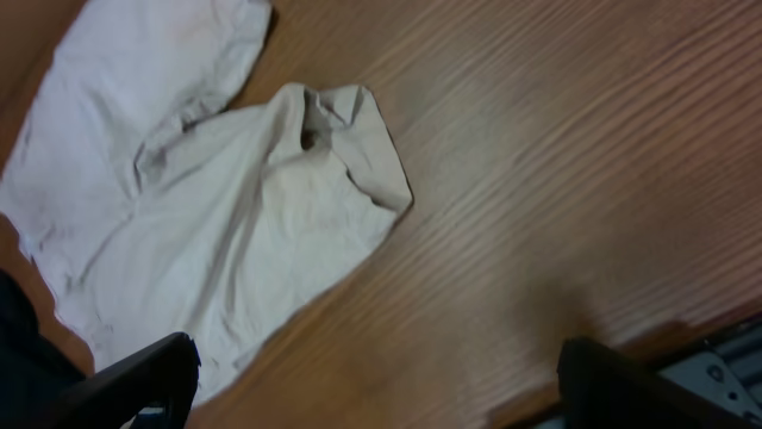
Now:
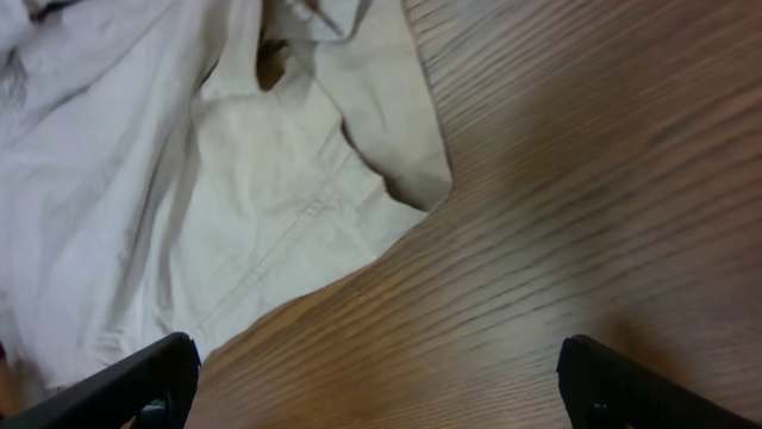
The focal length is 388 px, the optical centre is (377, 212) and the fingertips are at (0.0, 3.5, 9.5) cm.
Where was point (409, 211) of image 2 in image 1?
[386, 213]
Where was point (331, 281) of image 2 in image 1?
[343, 275]
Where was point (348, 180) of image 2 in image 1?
[350, 202]
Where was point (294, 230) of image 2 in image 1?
[319, 242]
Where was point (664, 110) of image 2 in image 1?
[517, 145]
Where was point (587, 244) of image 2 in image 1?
[497, 228]
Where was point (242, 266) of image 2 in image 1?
[283, 274]
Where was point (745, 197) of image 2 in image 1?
[572, 186]
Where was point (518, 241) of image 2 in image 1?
[456, 231]
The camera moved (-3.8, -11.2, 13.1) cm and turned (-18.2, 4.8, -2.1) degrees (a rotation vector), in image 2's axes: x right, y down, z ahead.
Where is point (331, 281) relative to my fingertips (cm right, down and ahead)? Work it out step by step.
In image 1: (343, 275)
Lens distortion: small
Corrected for the turn = (343, 275) rotated by (18.2, -4.8, 2.1) degrees = (310, 149)
Parallax in y = 149 - 281 = -132 px
Pixels from centre = 149 - 212 = -63 px
Depth = (focal length · move down - pixels from centre · move ahead) / parallax = (388 · (-11.2) - (-63) · 13.1) / (-132) = (-4345.6 - (-825.3)) / (-132) = -3520.3 / (-132) = 26.7 cm
Right of the camera = (x - centre x) · depth / focal length = (331 - 377) · 26.7 / 388 = -3.2 cm
Down from the camera = (y - centre y) · depth / focal length = (281 - 212) · 26.7 / 388 = 4.7 cm
From the fingertips = (right, down, depth) - fingertips = (-3.2, 4.7, 26.7) - (0.0, 3.5, 9.5) = (-3.2, 1.2, 17.2) cm
Between the fingers? no
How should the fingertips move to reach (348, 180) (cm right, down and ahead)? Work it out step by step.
In image 1: (350, 202)
Lens distortion: small
Corrected for the turn = (350, 202) rotated by (18.2, -4.8, 2.1) degrees = (317, 71)
Parallax in y = 71 - 180 = -109 px
Pixels from centre = 71 - 212 = -141 px
Depth = (focal length · move down - pixels from centre · move ahead) / parallax = (388 · (-11.2) - (-141) · 13.1) / (-109) = (-4345.6 - (-1847.1)) / (-109) = -2498.5 / (-109) = 22.9 cm
Right of the camera = (x - centre x) · depth / focal length = (348 - 377) · 22.9 / 388 = -1.7 cm
Down from the camera = (y - centre y) · depth / focal length = (180 - 212) · 22.9 / 388 = -1.9 cm
From the fingertips = (right, down, depth) - fingertips = (-1.7, -1.9, 22.9) - (0.0, 3.5, 9.5) = (-1.7, -5.4, 13.4) cm
Between the fingers? no
